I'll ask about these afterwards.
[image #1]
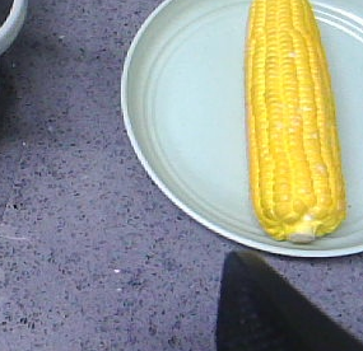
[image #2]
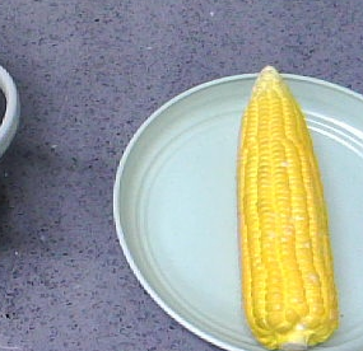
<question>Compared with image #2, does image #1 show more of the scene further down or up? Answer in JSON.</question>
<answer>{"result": "down"}</answer>
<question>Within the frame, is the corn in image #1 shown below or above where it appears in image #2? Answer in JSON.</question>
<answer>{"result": "above"}</answer>
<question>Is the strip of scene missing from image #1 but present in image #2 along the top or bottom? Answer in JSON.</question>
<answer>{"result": "top"}</answer>
